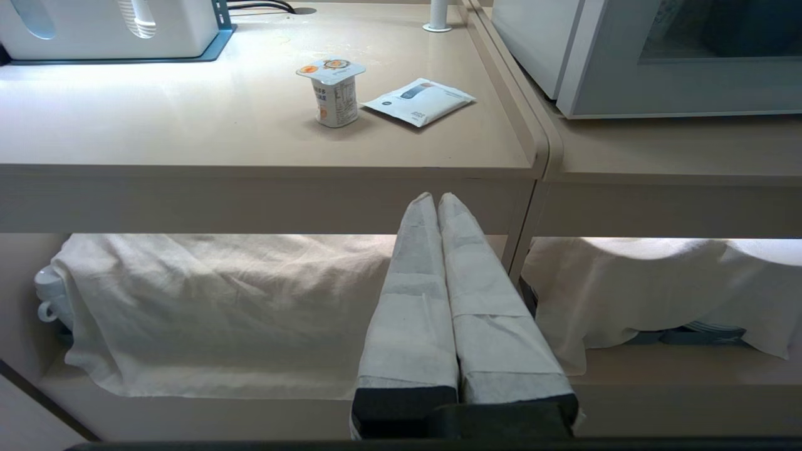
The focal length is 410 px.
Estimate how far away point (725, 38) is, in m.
0.45
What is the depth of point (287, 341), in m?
0.76
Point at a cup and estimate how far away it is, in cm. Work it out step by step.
Position in the image: (333, 94)
Opposite edges: (325, 60), (353, 121)
Size in the image = √((353 − 325)² + (121 − 60)²) = 67 px
Physical size ≈ 7.5 cm
Depth = focal length × physical size / size in the image = 410 × 7.5 / 67 = 45.9 cm
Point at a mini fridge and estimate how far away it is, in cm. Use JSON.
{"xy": [627, 56], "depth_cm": 44.8}
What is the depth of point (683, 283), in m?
0.73
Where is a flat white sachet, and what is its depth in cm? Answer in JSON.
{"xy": [418, 99], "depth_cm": 53.2}
